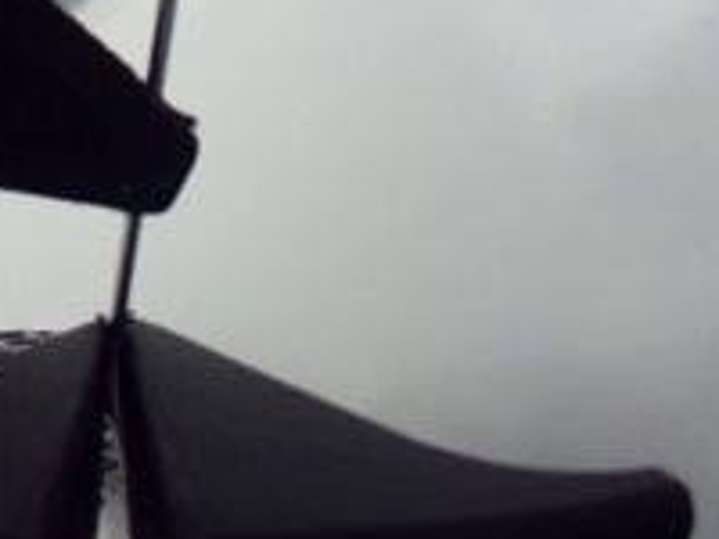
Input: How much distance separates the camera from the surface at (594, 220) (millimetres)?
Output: Maybe 212 mm.
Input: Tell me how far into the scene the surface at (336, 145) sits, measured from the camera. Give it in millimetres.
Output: That's 280 mm.
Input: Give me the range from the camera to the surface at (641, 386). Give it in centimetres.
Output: I'd say 20.2 cm.
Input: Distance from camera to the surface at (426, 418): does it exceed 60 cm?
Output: No.
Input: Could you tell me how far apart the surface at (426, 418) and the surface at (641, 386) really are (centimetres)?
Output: Just about 7.4 cm.
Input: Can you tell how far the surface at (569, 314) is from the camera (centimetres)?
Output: I'd say 21.8 cm.
